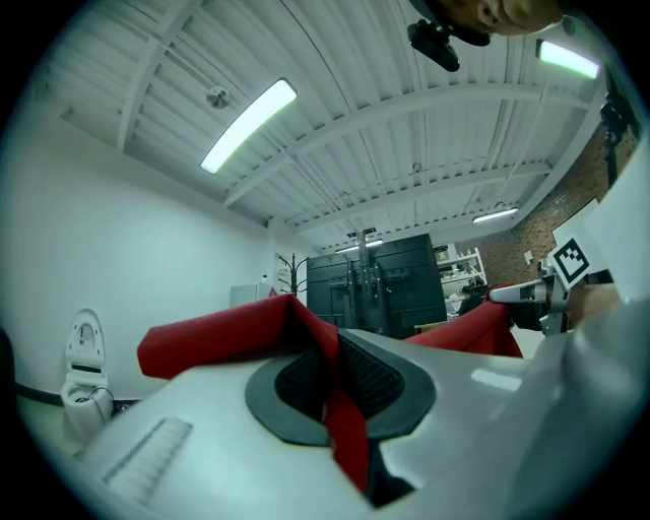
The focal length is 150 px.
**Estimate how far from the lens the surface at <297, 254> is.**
311.6cm.

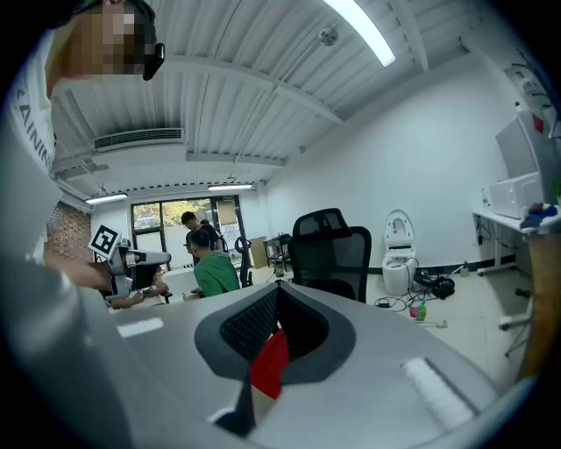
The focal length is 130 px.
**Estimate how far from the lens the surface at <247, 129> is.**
194.6cm.

